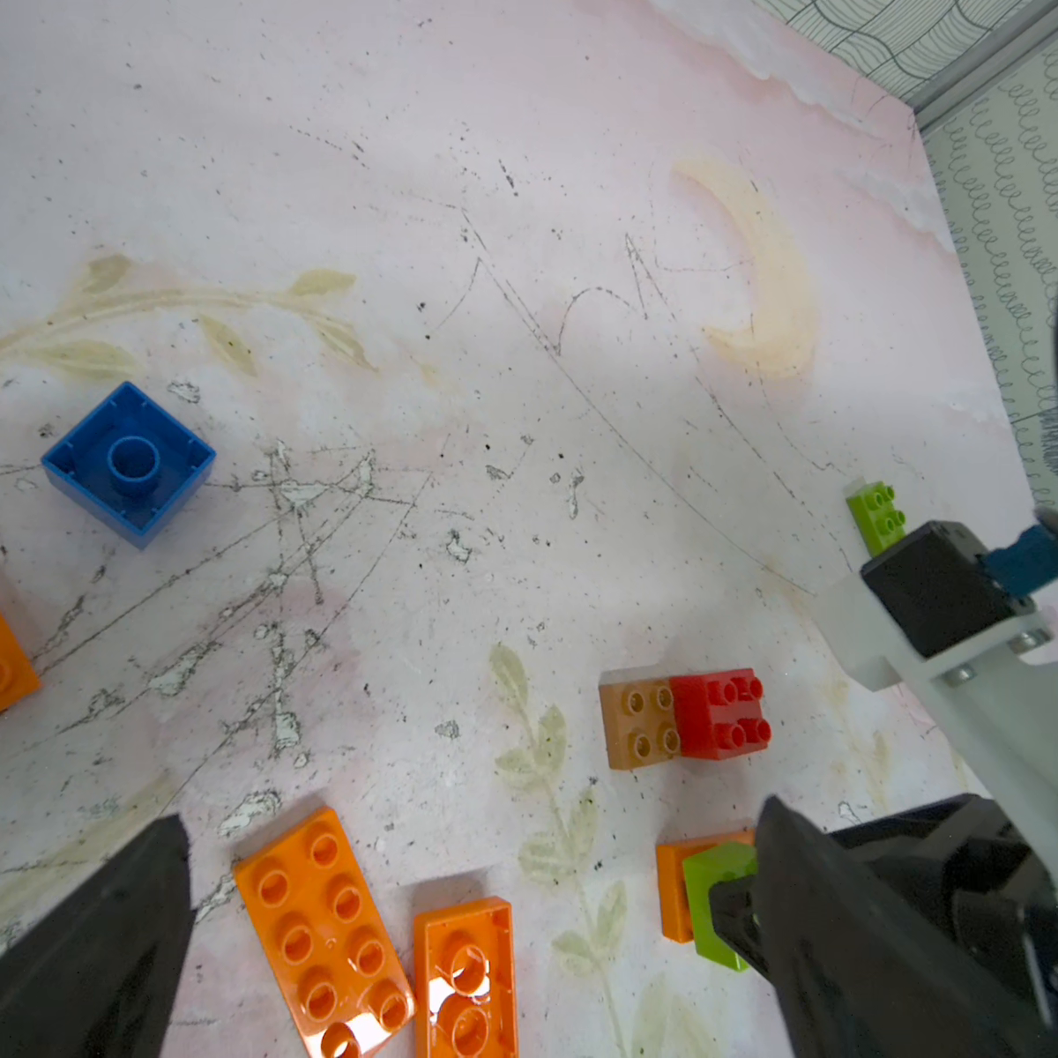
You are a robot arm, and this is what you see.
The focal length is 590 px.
[request] I'm curious how wide the red square @ 720,721 is. (Unit: millimeters) Answer in JSON.
[reply] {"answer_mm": 37}
[request] The red square @ 720,721 — depth in millimeters? Answer in JSON.
[reply] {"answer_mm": 244}
[request] What is the Euclidean distance between the red square @ 720,721 and the blue square @ 127,465 in millimeters? Answer in JSON.
[reply] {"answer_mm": 234}
[request] Which has the lower depth value, the blue square @ 127,465 or the green square @ 726,861? Answer in JSON.
[reply] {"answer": "blue square"}
